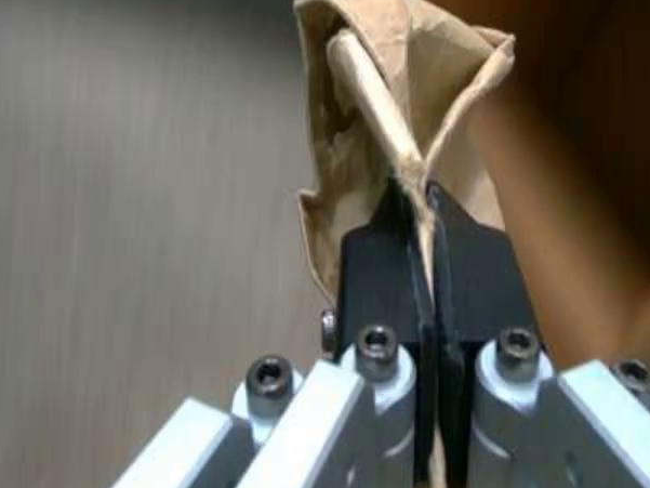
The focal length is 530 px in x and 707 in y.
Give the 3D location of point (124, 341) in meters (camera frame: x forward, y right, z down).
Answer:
(0.286, -0.104, 0.038)

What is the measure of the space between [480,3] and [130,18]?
1.207 ft

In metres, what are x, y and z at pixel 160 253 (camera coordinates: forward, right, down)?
(0.335, -0.101, 0.004)

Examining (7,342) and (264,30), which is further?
(264,30)

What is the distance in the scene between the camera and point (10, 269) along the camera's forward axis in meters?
0.285

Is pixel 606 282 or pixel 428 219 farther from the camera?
pixel 606 282

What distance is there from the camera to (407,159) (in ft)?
0.377

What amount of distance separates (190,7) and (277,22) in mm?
100

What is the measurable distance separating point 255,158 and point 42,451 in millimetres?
251

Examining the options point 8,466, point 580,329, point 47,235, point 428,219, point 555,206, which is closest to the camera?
point 428,219

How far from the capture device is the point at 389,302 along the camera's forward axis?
0.345ft

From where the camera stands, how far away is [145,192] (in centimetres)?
36.3

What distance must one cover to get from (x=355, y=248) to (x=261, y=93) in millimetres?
417

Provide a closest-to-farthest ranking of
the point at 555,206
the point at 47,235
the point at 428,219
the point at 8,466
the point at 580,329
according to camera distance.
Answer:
1. the point at 428,219
2. the point at 8,466
3. the point at 47,235
4. the point at 580,329
5. the point at 555,206

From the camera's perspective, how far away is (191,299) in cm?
32.4

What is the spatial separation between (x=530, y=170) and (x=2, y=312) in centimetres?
46.1

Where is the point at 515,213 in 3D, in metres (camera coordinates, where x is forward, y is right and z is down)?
(0.472, 0.177, -0.021)

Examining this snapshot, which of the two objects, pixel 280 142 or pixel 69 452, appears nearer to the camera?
pixel 69 452

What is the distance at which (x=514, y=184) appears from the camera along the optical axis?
50.1 cm

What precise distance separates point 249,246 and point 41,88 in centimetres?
16.7

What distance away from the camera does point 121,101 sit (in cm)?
41.3

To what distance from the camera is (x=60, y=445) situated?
0.240 m

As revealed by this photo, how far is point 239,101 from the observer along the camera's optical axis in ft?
1.610
